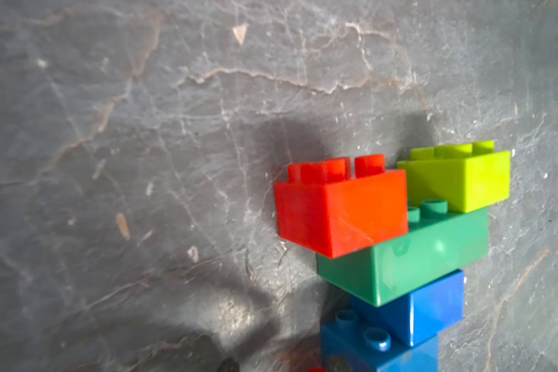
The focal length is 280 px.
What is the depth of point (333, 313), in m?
0.122
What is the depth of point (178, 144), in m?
0.085
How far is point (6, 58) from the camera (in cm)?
6.6
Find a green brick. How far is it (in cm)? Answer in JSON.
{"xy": [445, 241], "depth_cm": 10.2}
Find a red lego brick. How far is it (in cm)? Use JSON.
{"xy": [341, 211], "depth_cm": 7.9}
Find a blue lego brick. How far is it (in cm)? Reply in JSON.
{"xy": [397, 370], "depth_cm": 9.6}
